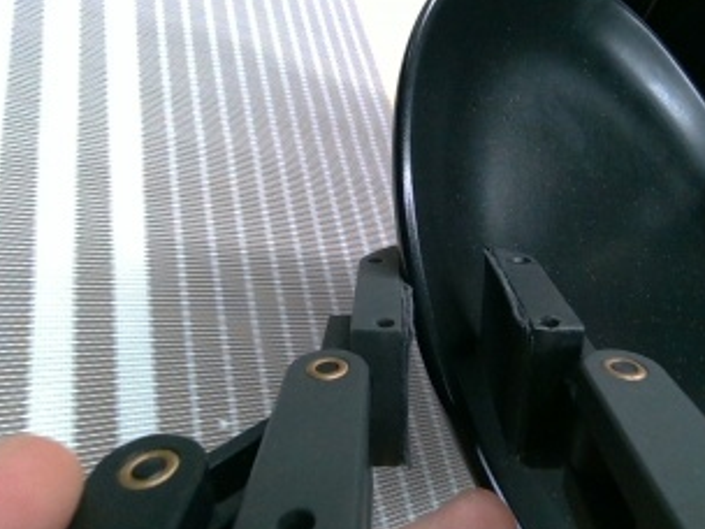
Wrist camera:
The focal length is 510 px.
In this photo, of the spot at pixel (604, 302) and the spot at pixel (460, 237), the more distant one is the spot at pixel (604, 302).
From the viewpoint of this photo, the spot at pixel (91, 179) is 20 centimeters away.
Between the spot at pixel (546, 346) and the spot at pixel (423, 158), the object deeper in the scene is the spot at pixel (423, 158).
